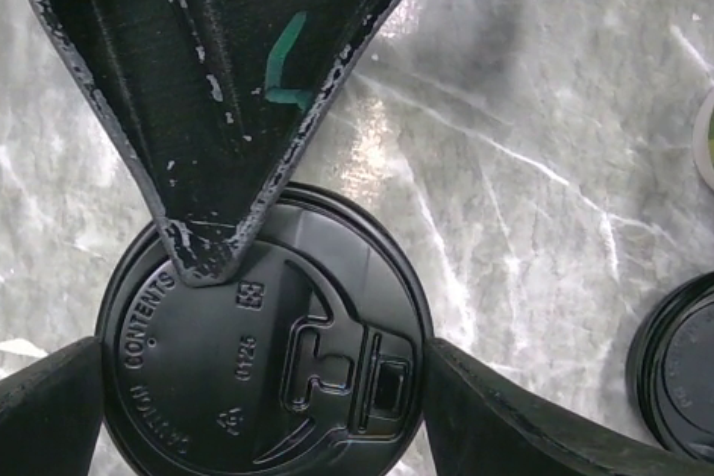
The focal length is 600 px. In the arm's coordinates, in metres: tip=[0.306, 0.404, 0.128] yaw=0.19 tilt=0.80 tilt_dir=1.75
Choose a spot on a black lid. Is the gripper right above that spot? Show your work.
Black lid: pixel (263, 403)
Going straight down, the gripper lands at: (261, 352)
Gap right in the image ≈ 0.001 m
Gap up in the image ≈ -0.012 m
Image right, in the arm's axes = (cos(yaw), sin(yaw)) = (cos(0.19), sin(0.19)) = (0.982, 0.189)
Image up, in the arm's axes = (-sin(yaw), cos(yaw)) = (-0.189, 0.982)
Move = gap right · image right + gap up · image up = 0.001 · (0.982, 0.189) + (-0.012) · (-0.189, 0.982) = (0.003, -0.012) m
Target = tip + move = (0.306, 0.404) + (0.003, -0.012) = (0.309, 0.392) m
Length of the move = √(0.003² + (-0.012)²) = 0.012 m
Lined up (within 0.02 m)? 0.012 < 0.02, so yes
